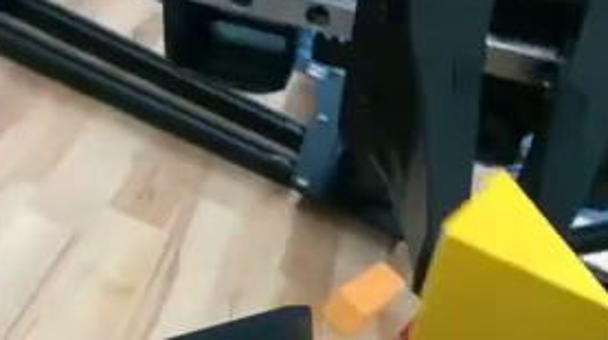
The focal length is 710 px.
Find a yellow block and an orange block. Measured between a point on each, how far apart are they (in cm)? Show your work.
Yellow block: at (519, 319), depth ≈ 10.8 cm
Orange block: at (363, 297), depth ≈ 53.1 cm
Offset in the image plane ≈ 6.3 cm
Depth offset = 53.1 − 10.8 = 42.3 cm
Total distance = √(offset in the image plane² + depth offset²) = √(6.3² + 42.3²) = 42.8 cm
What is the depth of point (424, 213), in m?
0.129
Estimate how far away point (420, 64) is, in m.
0.145
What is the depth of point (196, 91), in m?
0.622
